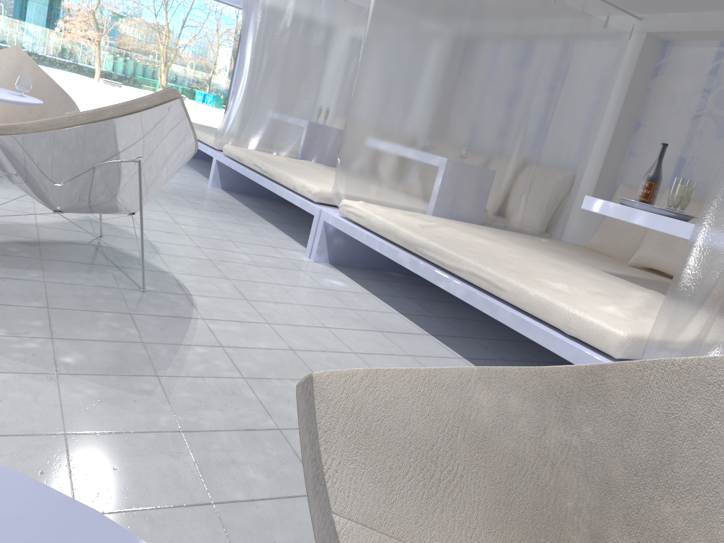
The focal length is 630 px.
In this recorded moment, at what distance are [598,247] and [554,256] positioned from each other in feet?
3.24

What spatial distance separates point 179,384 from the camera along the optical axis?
5.56ft

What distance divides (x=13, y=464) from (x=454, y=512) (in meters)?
0.89

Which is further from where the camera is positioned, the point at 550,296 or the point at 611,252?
the point at 611,252

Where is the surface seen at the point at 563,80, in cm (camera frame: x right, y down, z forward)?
(133, -126, 412)

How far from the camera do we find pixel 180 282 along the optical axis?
258 cm

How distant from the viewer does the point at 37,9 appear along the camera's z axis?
832cm

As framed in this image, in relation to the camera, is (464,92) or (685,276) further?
(464,92)

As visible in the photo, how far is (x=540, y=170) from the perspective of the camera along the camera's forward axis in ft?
14.1

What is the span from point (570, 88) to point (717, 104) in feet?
2.95

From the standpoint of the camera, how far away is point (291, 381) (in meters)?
1.90

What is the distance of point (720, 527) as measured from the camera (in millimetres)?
788

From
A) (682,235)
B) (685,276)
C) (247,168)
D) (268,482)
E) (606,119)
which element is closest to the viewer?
(268,482)

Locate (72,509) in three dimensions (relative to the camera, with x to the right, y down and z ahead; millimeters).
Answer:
(-157, 129, 341)

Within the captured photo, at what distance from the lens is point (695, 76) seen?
410cm

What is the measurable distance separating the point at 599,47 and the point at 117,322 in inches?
142

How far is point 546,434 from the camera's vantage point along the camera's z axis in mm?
897

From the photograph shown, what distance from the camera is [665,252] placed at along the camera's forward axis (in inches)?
146

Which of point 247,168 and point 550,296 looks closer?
point 550,296

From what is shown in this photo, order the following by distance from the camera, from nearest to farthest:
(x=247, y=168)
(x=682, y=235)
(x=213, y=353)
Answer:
1. (x=213, y=353)
2. (x=682, y=235)
3. (x=247, y=168)

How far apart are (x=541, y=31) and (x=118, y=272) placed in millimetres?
2932

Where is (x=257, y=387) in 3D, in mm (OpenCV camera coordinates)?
(-300, 334, 1801)

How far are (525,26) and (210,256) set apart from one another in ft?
7.80
